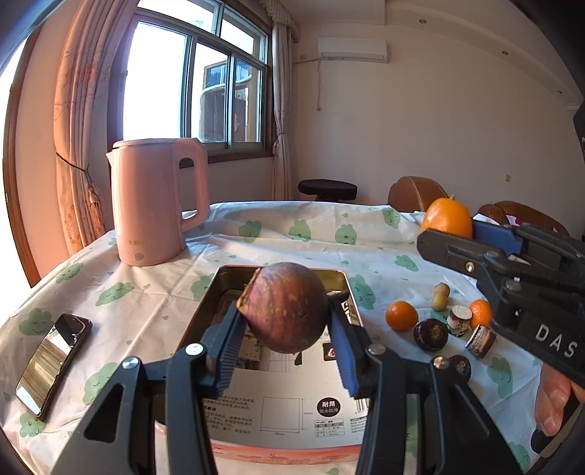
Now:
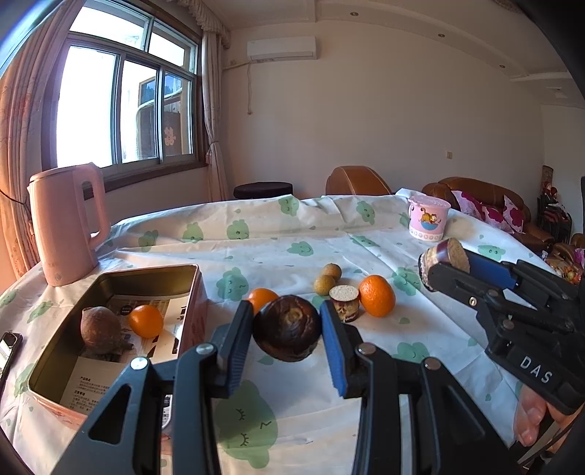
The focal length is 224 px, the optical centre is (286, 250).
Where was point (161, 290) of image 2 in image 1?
hidden
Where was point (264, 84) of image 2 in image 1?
[335, 83]
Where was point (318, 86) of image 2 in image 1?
[388, 91]
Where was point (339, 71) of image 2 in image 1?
[408, 78]
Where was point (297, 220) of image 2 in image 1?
[399, 233]
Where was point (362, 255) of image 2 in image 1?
[457, 277]
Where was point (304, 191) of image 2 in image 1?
[368, 195]
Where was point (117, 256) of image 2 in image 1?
[212, 242]
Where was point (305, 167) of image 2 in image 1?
[370, 171]
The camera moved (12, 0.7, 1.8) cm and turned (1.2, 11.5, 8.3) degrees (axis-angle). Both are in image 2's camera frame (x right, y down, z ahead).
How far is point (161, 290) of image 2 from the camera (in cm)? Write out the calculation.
Same point in image 1: hidden, so can't triangulate
Depth ≈ 25.3 cm
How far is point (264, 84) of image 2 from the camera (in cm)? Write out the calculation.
Same point in image 1: (335, 83)
Lens distortion: too large to triangulate
Depth ≈ 205.3 cm
